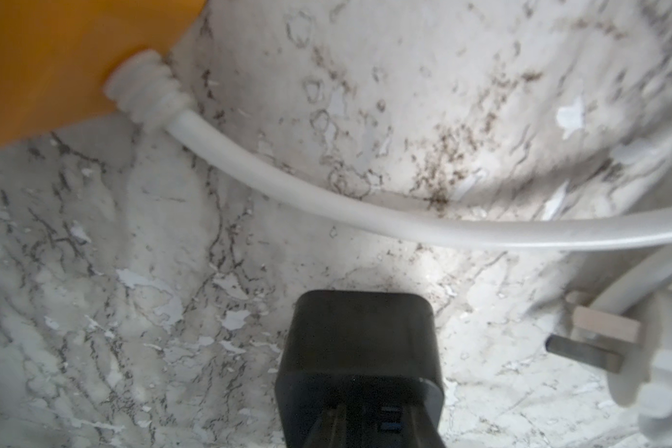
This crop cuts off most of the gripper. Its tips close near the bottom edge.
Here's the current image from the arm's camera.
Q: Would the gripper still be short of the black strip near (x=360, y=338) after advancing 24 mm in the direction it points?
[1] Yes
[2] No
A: 2
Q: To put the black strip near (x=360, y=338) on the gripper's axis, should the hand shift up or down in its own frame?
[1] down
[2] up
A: 2
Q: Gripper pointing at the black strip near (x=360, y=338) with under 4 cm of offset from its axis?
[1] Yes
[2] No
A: 1
